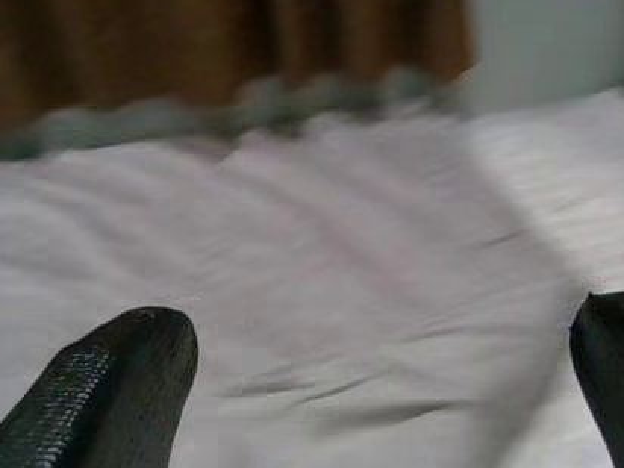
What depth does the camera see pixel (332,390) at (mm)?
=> 493
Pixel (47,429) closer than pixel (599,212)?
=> Yes.
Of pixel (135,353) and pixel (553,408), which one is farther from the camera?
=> pixel (553,408)
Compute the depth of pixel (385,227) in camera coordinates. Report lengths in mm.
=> 815
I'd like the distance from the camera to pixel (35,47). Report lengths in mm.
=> 1077
